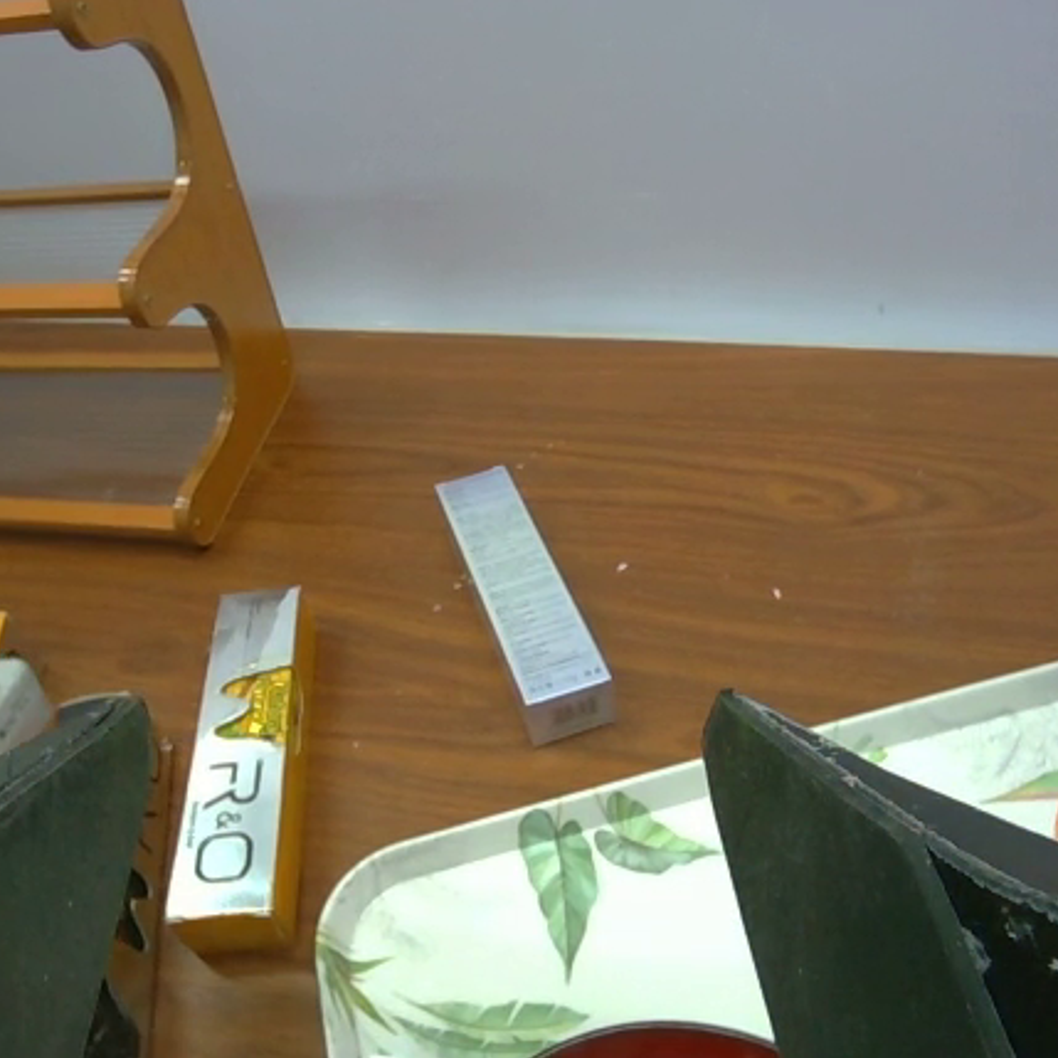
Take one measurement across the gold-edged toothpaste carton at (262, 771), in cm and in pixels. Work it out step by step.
Real span ≈ 5.5 cm
Endpoints: (190, 765), (305, 775)
Apparent span = √((305 − 190)² + (775 − 765)²) = 115 px
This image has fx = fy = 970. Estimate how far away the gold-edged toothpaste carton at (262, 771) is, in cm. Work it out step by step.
Distance = focal length × real span ÷ apparent span = 970 × 5.5 ÷ 115 = 46.4 cm
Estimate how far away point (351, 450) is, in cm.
66.6
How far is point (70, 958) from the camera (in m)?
0.117
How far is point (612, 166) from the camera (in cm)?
64.4
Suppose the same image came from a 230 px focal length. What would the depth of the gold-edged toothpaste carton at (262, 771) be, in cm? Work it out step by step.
Distance = focal length × real span ÷ apparent span = 230 × 5.5 ÷ 115 = 11.0 cm
